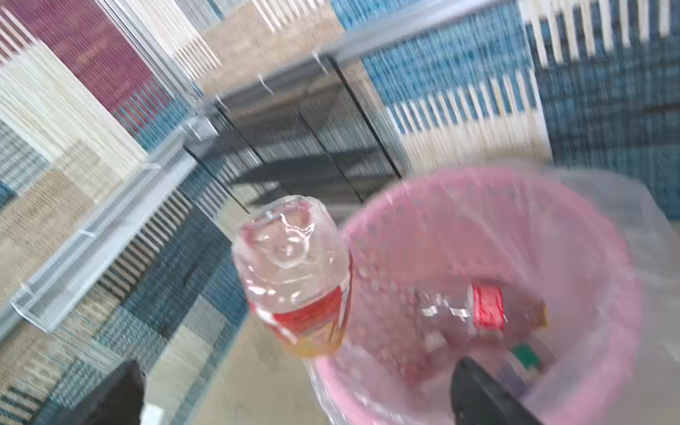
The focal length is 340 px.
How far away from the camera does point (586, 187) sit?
311 mm

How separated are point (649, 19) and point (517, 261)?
0.269 m

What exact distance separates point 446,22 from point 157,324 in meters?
0.738

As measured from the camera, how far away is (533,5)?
40.9 centimetres

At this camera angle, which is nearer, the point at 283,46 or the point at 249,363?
the point at 283,46

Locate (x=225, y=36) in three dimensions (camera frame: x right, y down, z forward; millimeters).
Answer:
(-208, -297, 577)

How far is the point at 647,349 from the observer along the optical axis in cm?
23.4

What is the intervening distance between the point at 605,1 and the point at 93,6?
0.794 meters

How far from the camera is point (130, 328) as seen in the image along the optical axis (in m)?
0.653

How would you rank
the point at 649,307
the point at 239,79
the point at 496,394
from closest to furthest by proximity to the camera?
the point at 496,394 < the point at 649,307 < the point at 239,79

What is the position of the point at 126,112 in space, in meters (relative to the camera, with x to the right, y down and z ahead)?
(-0.434, -0.190, 0.630)

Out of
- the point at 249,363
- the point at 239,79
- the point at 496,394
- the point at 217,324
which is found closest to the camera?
the point at 496,394

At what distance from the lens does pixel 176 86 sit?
27.61 inches

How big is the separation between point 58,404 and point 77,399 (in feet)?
0.096

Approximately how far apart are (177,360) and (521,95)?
0.790 m

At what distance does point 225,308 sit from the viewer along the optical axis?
0.825m

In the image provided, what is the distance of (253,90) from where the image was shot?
0.615 metres

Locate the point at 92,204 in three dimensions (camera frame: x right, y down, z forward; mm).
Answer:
(-467, -14, 585)

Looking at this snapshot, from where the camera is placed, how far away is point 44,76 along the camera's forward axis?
0.523 meters

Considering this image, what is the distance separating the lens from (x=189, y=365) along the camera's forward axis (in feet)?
2.463

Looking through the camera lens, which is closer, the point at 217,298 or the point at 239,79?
the point at 239,79

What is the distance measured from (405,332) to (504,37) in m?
0.369

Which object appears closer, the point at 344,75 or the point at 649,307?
the point at 649,307
